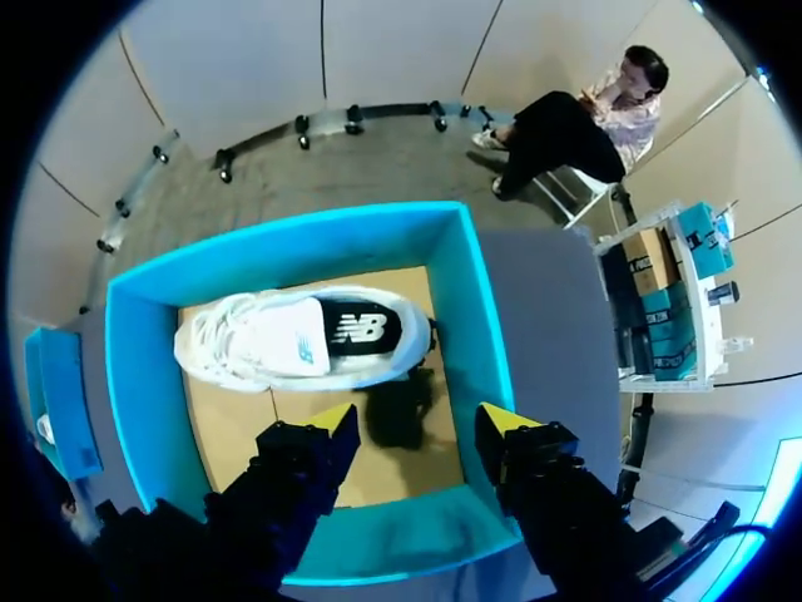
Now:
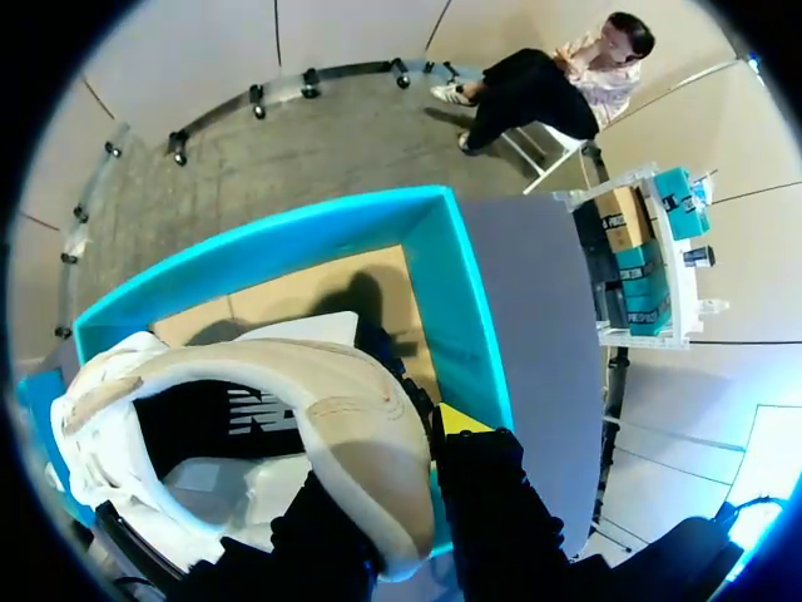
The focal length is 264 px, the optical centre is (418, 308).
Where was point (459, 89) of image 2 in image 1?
[493, 134]
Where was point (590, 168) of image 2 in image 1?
[620, 214]
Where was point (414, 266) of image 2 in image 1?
[435, 287]
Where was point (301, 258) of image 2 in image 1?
[331, 265]
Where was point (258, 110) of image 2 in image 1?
[303, 141]
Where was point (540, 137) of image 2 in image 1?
[570, 181]
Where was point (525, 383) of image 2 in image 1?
[540, 412]
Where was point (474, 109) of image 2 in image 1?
[507, 154]
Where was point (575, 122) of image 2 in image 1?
[602, 163]
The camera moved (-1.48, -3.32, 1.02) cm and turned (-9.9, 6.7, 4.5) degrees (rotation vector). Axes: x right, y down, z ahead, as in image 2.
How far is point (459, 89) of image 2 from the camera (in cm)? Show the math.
Same point in image 1: (493, 134)
Lens distortion: too large to triangulate
Depth ≈ 93.3 cm
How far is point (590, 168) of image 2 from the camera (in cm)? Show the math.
Same point in image 1: (620, 214)
Lens distortion: too large to triangulate
Depth ≈ 156.4 cm
